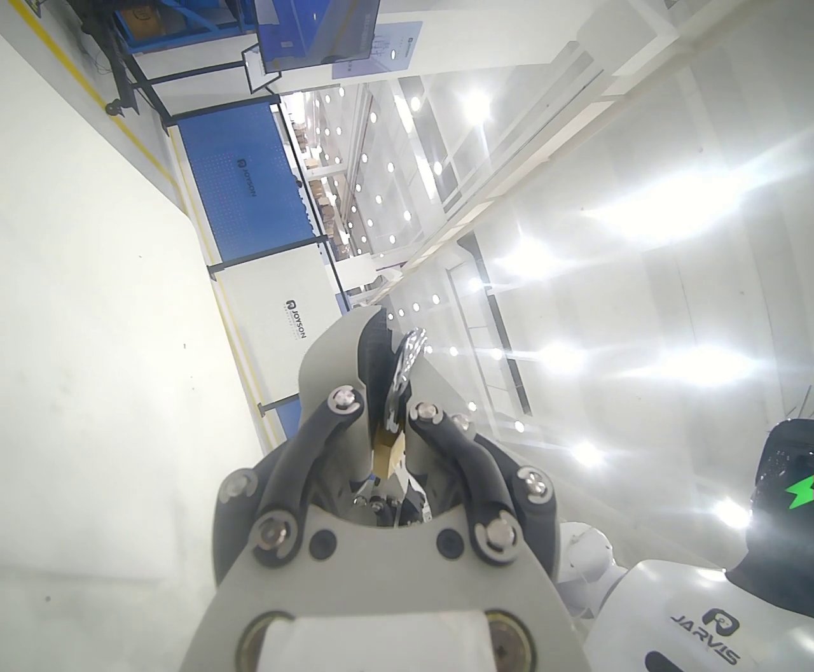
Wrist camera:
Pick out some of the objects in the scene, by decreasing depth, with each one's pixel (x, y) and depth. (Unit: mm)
- blue partition panel: [289, 414]; 3127 mm
- white partition panel: [280, 303]; 3004 mm
- blue partition panel: [245, 181]; 2908 mm
- blue display screen: [292, 34]; 1847 mm

